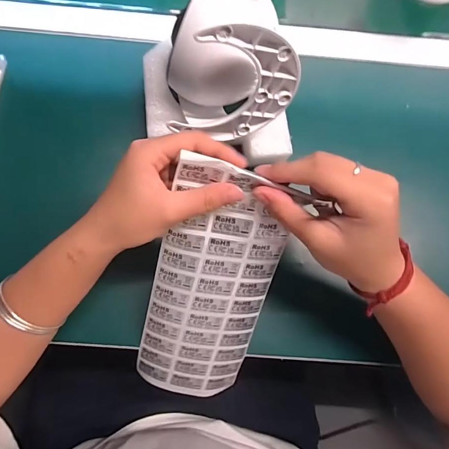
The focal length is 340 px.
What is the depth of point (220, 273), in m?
0.282
